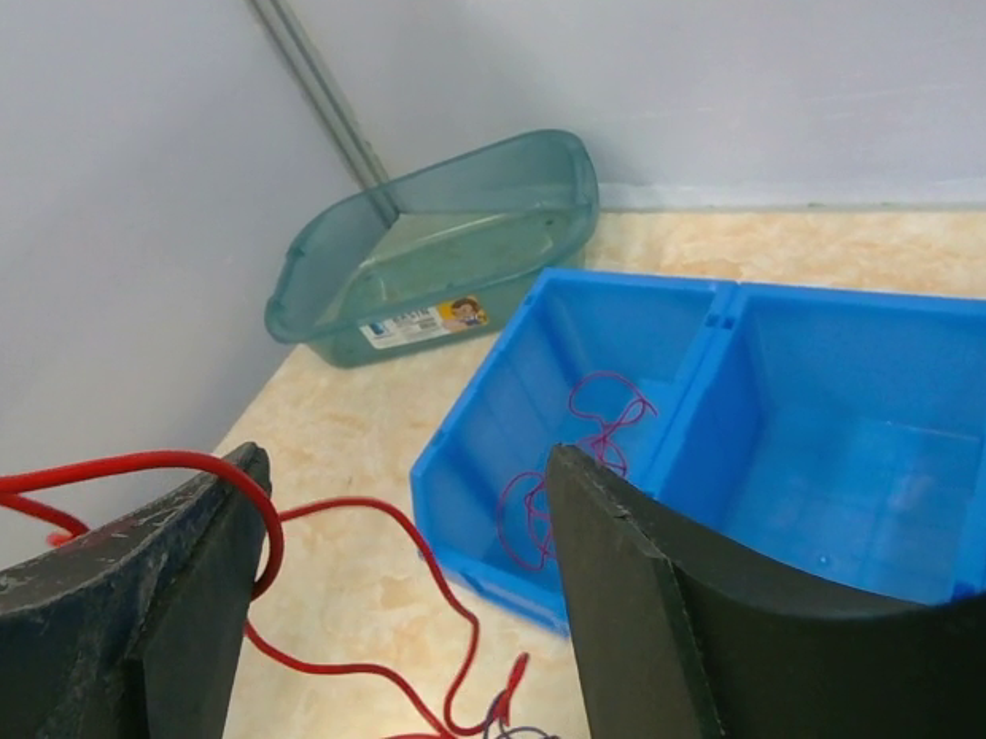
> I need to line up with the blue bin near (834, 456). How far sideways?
It's 27.5 centimetres right.
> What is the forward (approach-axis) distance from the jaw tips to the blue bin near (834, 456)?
About 16.6 centimetres.
